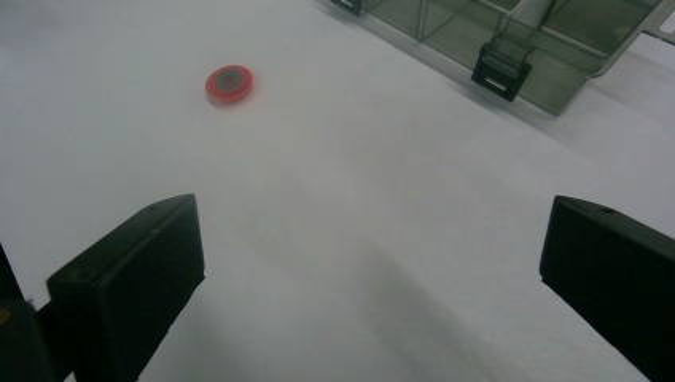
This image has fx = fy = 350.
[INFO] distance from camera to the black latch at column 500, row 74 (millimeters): 183
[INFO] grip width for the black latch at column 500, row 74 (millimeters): 26
